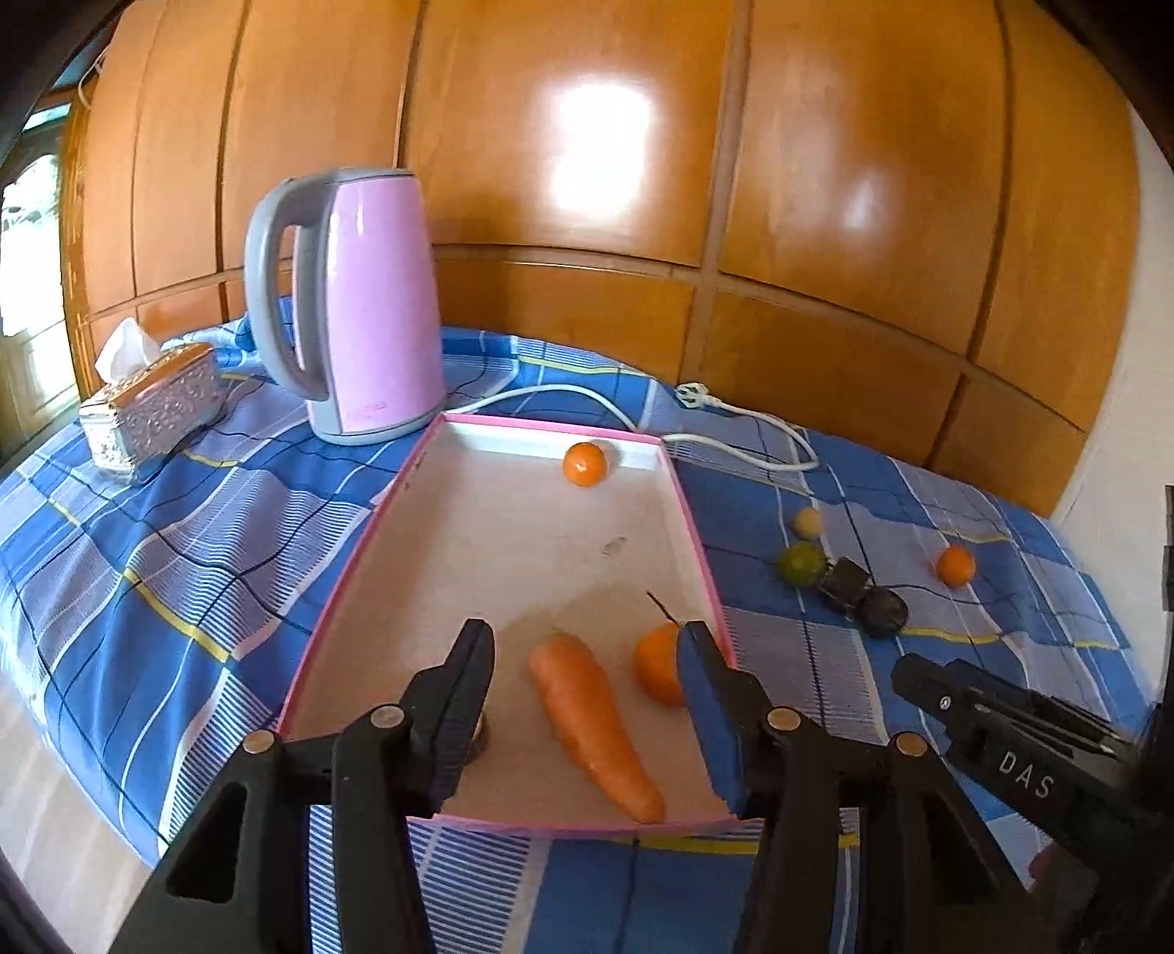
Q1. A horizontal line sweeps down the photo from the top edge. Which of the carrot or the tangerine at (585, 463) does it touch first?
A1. The tangerine

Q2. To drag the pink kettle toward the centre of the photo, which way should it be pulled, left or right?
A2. Right

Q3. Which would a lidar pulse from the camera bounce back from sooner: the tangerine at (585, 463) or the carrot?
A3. The carrot

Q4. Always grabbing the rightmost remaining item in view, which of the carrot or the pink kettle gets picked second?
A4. The pink kettle

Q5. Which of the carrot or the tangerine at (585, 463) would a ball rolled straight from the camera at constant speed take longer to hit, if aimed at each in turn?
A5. The tangerine

